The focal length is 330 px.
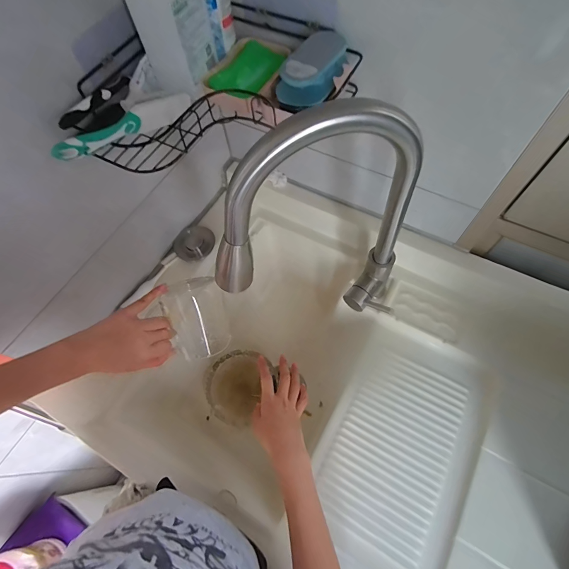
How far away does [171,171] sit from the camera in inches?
23.17

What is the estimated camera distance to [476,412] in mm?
537

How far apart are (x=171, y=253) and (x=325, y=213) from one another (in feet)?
1.083

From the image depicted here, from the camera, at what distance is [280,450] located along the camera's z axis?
0.447 metres

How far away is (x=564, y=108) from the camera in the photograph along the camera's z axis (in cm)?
35.7

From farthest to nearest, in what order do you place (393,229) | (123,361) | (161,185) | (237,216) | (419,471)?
1. (161,185)
2. (419,471)
3. (393,229)
4. (123,361)
5. (237,216)

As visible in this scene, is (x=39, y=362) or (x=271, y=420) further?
(x=271, y=420)

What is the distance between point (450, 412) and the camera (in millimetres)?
553

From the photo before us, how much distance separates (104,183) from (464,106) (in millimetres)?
509

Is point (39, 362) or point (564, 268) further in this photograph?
point (564, 268)

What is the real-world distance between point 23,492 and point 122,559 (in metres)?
0.865

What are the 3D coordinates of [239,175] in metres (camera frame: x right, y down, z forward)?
(-0.041, -0.101, 0.303)

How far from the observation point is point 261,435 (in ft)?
1.534

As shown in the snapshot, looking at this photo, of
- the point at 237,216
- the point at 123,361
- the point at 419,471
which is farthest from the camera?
the point at 419,471

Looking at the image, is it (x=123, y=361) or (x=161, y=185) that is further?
(x=161, y=185)

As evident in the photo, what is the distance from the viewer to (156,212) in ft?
1.970

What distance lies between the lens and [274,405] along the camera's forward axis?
489mm

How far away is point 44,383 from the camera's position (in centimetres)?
36.8

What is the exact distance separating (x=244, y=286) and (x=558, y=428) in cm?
70.2

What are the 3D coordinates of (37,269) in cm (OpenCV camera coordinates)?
(-33.5, -2.0, 44.6)

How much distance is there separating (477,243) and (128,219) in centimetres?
60.5

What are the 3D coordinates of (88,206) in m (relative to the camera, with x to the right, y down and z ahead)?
(-0.282, -0.112, 0.474)

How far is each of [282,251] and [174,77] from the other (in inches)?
17.95
